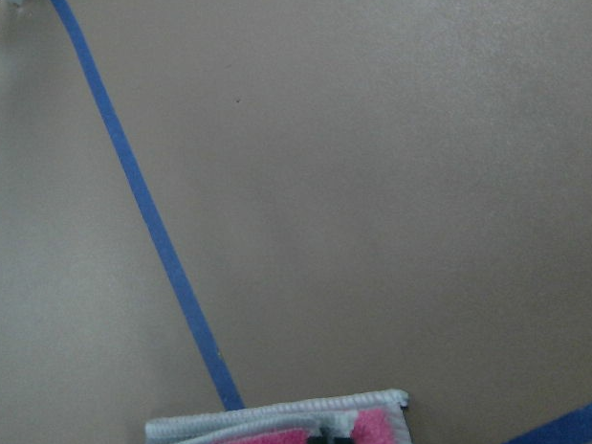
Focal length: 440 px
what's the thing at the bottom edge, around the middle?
It's a piece of folded fabric in pale white-blue and pink.

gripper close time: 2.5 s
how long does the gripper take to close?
The gripper close time is 2.5 s.

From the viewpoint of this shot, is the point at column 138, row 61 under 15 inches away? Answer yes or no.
yes

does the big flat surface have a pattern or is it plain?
It's mostly plain grey-brown, with blue stripes across it.

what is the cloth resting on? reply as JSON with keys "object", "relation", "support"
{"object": "cloth", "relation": "on", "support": "flat grey-brown surface"}

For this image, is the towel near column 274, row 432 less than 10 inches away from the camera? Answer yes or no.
yes

